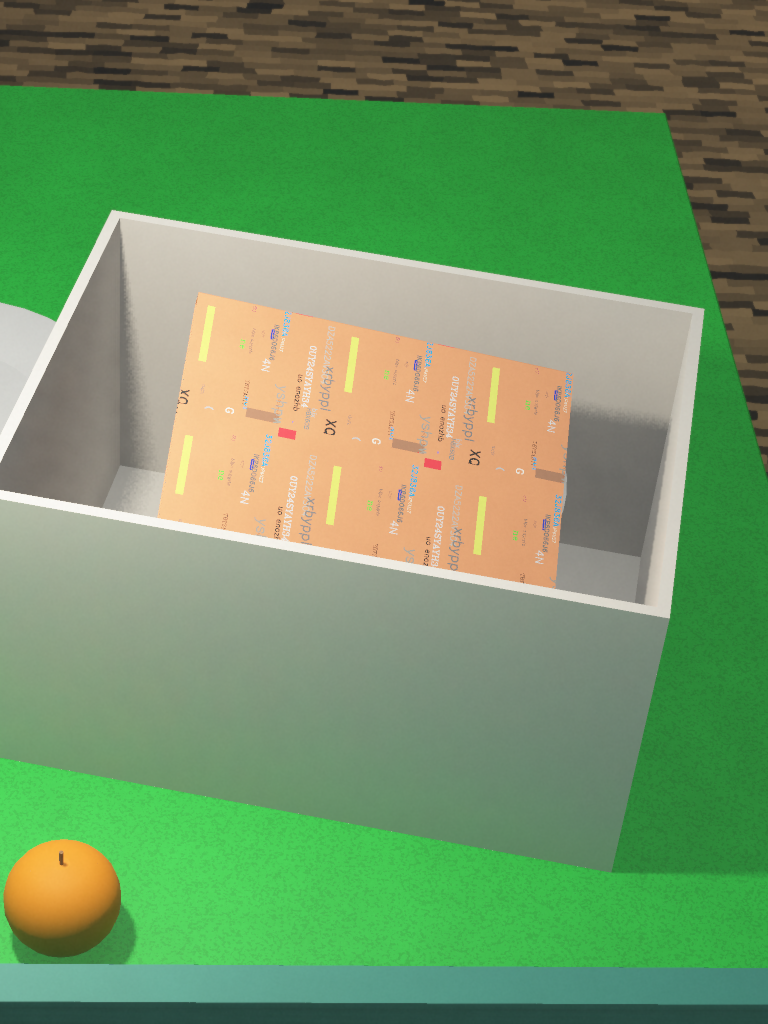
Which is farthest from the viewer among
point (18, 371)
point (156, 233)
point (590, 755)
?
point (18, 371)

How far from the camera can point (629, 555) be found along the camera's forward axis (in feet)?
5.165

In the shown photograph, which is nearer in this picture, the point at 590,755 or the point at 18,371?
the point at 590,755

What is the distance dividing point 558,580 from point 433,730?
0.276 meters

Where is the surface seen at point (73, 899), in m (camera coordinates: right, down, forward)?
(-0.176, 0.219, 1.239)

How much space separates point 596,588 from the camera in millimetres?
1545

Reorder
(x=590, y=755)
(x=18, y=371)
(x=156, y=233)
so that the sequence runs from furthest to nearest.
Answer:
(x=18, y=371)
(x=156, y=233)
(x=590, y=755)

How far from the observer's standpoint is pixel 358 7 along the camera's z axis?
3673 mm

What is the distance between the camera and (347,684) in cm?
129.0

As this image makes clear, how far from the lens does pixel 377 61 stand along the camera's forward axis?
354.4cm

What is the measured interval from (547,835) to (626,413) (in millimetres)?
311

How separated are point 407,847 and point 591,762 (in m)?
0.139

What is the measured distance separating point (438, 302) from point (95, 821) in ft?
1.342

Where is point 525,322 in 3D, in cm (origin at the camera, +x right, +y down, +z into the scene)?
(9.4, -12.6, 145.9)

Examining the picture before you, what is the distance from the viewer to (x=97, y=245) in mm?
1436

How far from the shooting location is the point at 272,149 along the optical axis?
6.392 feet

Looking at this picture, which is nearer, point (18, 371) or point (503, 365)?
point (503, 365)

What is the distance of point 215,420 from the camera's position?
1306 millimetres

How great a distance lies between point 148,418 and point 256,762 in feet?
1.072

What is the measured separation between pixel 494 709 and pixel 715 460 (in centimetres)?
45.7

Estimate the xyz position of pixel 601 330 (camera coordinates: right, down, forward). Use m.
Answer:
(0.144, -0.120, 1.452)

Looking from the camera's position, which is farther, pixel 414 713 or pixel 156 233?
pixel 156 233

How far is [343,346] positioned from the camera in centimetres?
134.7
